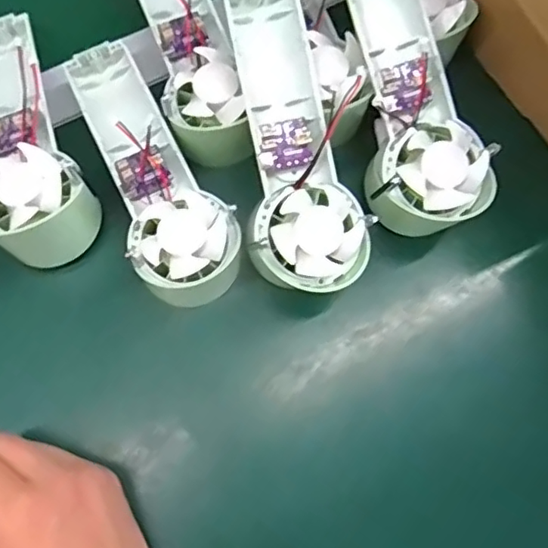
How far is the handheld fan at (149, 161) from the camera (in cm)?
35.1
